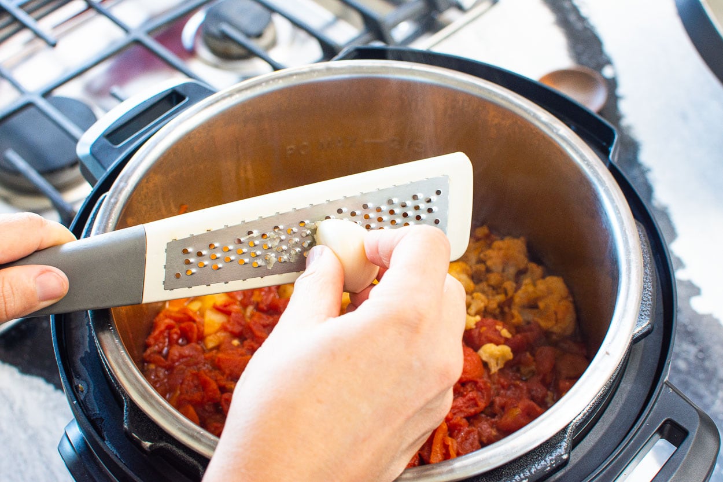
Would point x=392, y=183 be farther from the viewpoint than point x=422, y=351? Yes.
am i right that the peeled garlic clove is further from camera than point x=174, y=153 No.
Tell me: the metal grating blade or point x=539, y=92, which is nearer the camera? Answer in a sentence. The nearer to the camera, of the metal grating blade and point x=539, y=92, is the metal grating blade.
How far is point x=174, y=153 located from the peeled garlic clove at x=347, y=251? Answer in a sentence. The actual distance between point x=174, y=153 and the peeled garlic clove at x=347, y=251 is close to 11.4cm.
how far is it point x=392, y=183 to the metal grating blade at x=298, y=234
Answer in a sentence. From point x=392, y=183 to the metal grating blade at x=298, y=234 it is 4.4cm.
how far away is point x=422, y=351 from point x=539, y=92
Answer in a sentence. The 3D distance between point x=539, y=92 and point x=422, y=351 comes to 18.1cm.
